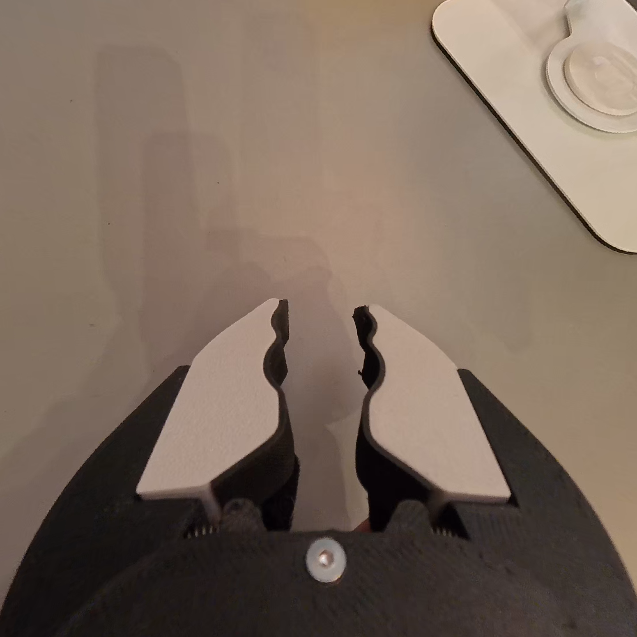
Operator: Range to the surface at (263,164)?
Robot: 205 millimetres.
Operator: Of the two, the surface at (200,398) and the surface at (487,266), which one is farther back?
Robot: The surface at (487,266).
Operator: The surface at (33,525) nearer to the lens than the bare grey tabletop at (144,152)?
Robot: Yes.
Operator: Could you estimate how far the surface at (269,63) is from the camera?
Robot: 227 millimetres.
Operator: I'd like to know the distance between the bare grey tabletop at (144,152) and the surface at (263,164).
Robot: 69 millimetres.
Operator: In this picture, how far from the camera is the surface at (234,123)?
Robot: 212 millimetres.
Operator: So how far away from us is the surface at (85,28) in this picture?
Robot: 222 millimetres.
